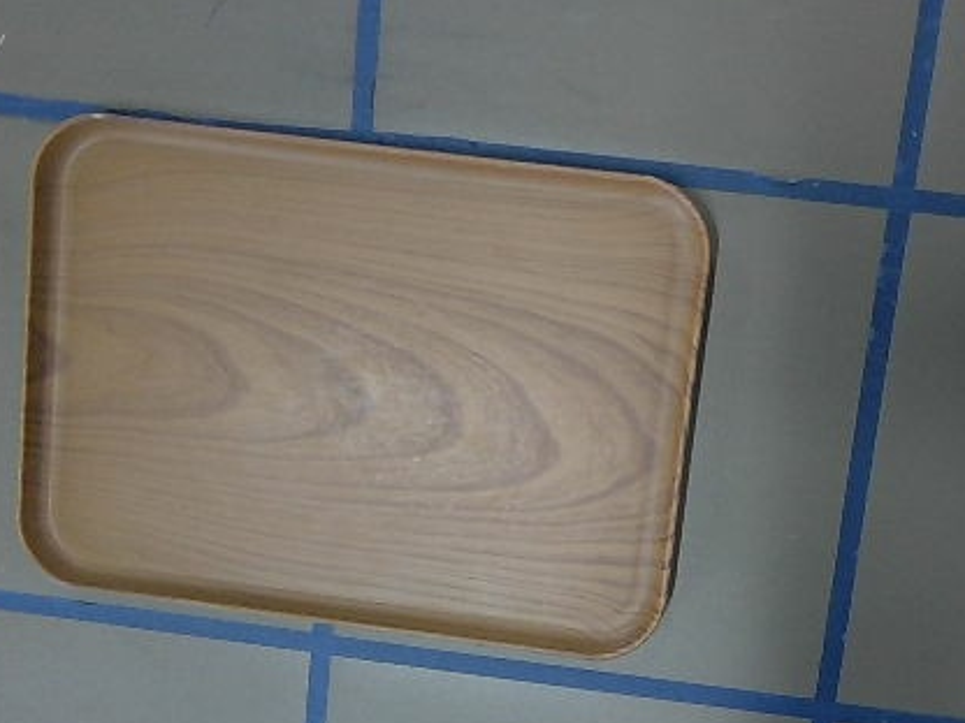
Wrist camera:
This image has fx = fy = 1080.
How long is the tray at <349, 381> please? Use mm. Approx. 313mm.
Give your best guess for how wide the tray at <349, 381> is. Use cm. Approx. 22.3cm.
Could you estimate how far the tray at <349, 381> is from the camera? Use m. Approx. 0.503m.
